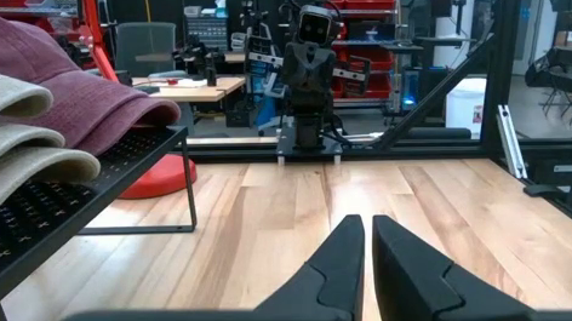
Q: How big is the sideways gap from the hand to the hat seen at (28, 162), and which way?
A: 17.1 centimetres to the left
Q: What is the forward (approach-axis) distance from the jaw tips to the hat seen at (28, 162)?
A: 9.5 centimetres
